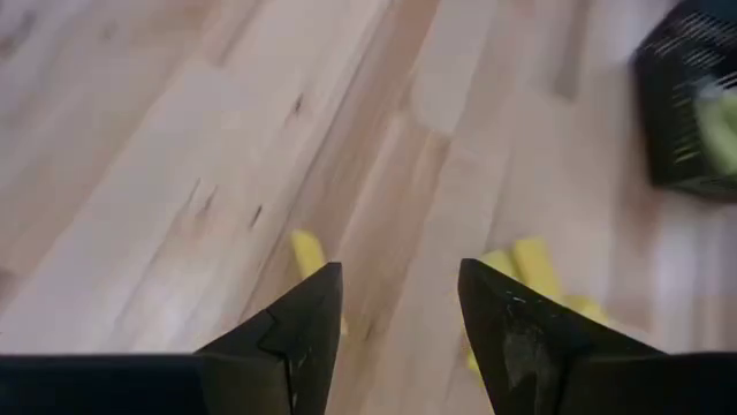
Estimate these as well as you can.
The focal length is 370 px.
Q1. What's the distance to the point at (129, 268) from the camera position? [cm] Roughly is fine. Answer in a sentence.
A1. The point at (129, 268) appears at a camera distance of 19 centimetres.

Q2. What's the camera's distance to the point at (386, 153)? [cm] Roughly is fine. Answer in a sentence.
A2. The point at (386, 153) is at a depth of 25 centimetres.

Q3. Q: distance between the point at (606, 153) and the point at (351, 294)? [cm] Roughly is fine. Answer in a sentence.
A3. distance from the point at (606, 153) to the point at (351, 294) is roughly 24 centimetres

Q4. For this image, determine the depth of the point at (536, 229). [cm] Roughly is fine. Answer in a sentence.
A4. The estimated depth of the point at (536, 229) from the camera is 26 centimetres.

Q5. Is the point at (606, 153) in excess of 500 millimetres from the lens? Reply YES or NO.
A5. NO

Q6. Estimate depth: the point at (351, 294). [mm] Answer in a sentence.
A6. From the lens, the point at (351, 294) is about 217 millimetres away.

